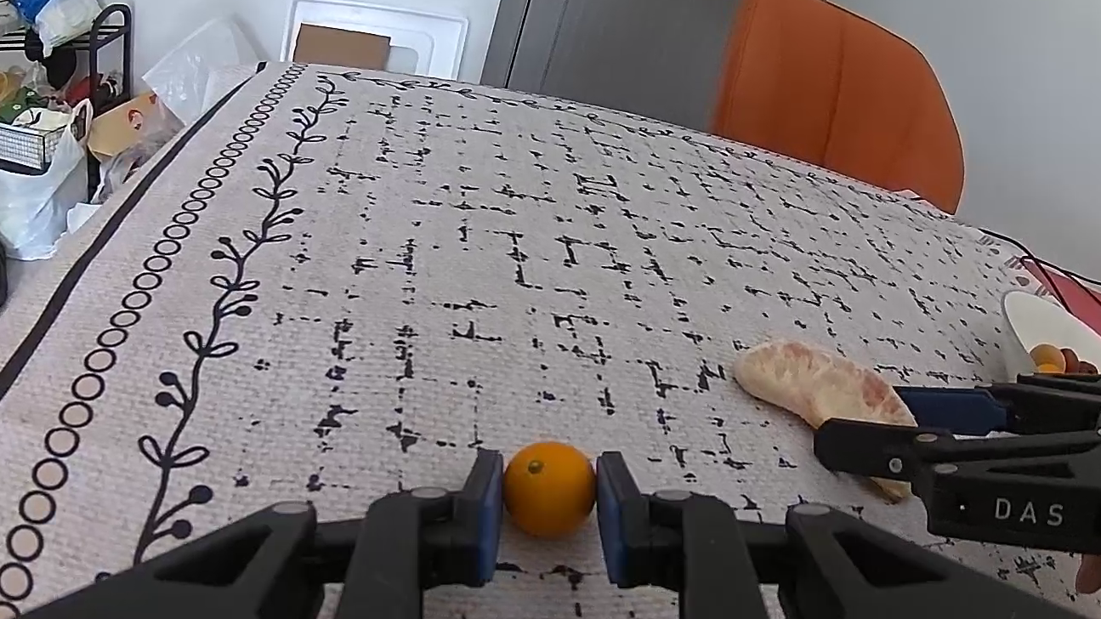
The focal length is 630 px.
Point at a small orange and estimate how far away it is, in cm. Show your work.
Position in the image: (547, 479)
Edges: (549, 441), (549, 537)
Span in the image = 537 - 441 = 96 px
True span: about 2.4 cm
Distance from the camera = focal length * true span / span in the image = 630 * 2.4 / 96 = 15.8 cm
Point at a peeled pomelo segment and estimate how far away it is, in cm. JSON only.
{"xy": [807, 380], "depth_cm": 22.8}
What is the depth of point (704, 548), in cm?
8.6
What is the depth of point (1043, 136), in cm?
88.4
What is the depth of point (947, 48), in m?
1.122
